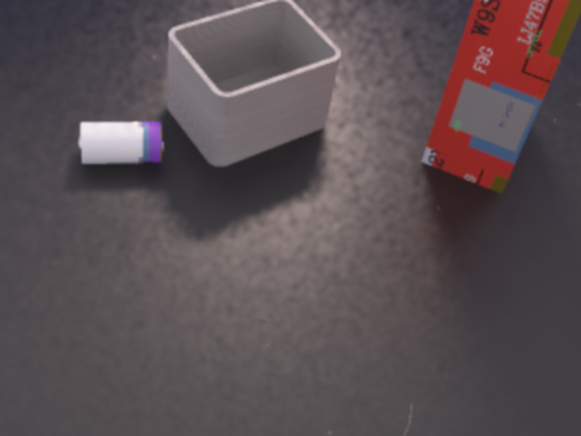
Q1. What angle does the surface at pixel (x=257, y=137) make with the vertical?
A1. 0 degrees

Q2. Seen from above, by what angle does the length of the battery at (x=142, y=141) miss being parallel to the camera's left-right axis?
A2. 8 degrees

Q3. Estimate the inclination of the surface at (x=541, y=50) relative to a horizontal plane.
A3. 90 degrees

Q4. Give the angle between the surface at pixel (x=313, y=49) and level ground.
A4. 90 degrees

